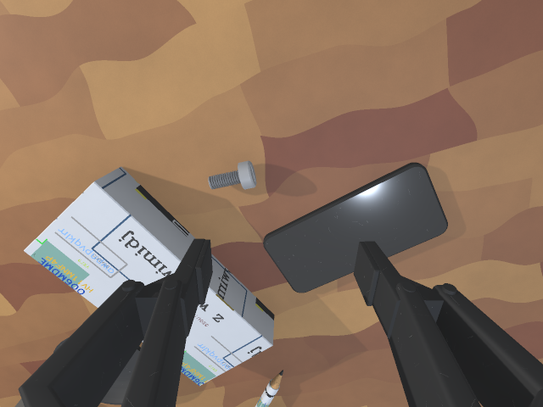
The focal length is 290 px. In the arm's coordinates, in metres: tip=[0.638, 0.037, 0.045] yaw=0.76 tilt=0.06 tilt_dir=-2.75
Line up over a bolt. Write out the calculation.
Bolt: at (235, 177)
Spot straight below the gripper: (284, 177)
Error right in the picture ≈ -0.040 m
Error up in the picture ≈ 0.005 m
Picture right, in the arm's axes = (cos(yaw), sin(yaw)) = (cos(0.76), sin(0.76)) = (0.725, 0.689)
Picture up, in the arm's axes = (-sin(yaw), cos(yaw)) = (-0.689, 0.725)
Move = error right × picture right + error up × picture up = -0.040 × (0.725, 0.689) + 0.005 × (-0.689, 0.725) = (-0.032, -0.024) m
Goal = tip + move = (0.638, 0.037) + (-0.032, -0.024) = (0.606, 0.013) m
Length of the move = √((-0.032)² + (-0.024)²) = 0.040 m
Already lined up (within 0.02 m)? 0.040 ≥ 0.02, so no
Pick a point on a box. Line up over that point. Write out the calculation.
Box: at (147, 252)
Spot straight below the gripper: (284, 177)
Error right in the picture ≈ -0.112 m
Error up in the picture ≈ -0.054 m
Picture right, in the arm's axes = (cos(yaw), sin(yaw)) = (cos(0.76), sin(0.76)) = (0.725, 0.689)
Picture up, in the arm's axes = (-sin(yaw), cos(yaw)) = (-0.689, 0.725)
Move = error right × picture right + error up × picture up = -0.112 × (0.725, 0.689) + (-0.054) × (-0.689, 0.725) = (-0.044, -0.116) m
Goal = tip + move = (0.638, 0.037) + (-0.044, -0.116) = (0.594, -0.079) m
Length of the move = √((-0.044)² + (-0.116)²) = 0.124 m
Already lined up (within 0.02 m)? 0.124 ≥ 0.02, so no
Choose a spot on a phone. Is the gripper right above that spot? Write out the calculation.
Phone: at (353, 218)
Spot straight below the gripper: (284, 177)
Error right in the picture ≈ 0.062 m
Error up in the picture ≈ -0.033 m
Picture right, in the arm's axes = (cos(yaw), sin(yaw)) = (cos(0.76), sin(0.76)) = (0.725, 0.689)
Picture up, in the arm's axes = (-sin(yaw), cos(yaw)) = (-0.689, 0.725)
Move = error right × picture right + error up × picture up = 0.062 × (0.725, 0.689) + (-0.033) × (-0.689, 0.725) = (0.068, 0.019) m
Goal = tip + move = (0.638, 0.037) + (0.068, 0.019) = (0.706, 0.056) m
Length of the move = √(0.068² + 0.019²) = 0.071 m
Lined up (within 0.02 m)? 0.071 ≥ 0.02, so no
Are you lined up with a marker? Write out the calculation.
Marker: at (270, 391)
Spot straight below the gripper: (284, 177)
Error right in the picture ≈ -0.007 m
Error up in the picture ≈ -0.266 m
Picture right, in the arm's axes = (cos(yaw), sin(yaw)) = (cos(0.76), sin(0.76)) = (0.725, 0.689)
Picture up, in the arm's axes = (-sin(yaw), cos(yaw)) = (-0.689, 0.725)
Move = error right × picture right + error up × picture up = -0.007 × (0.725, 0.689) + (-0.266) × (-0.689, 0.725) = (0.178, -0.198) m
Goal = tip + move = (0.638, 0.037) + (0.178, -0.198) = (0.816, -0.161) m
Length of the move = √(0.178² + (-0.198)²) = 0.266 m
Lined up (within 0.02 m)? 0.266 ≥ 0.02, so no
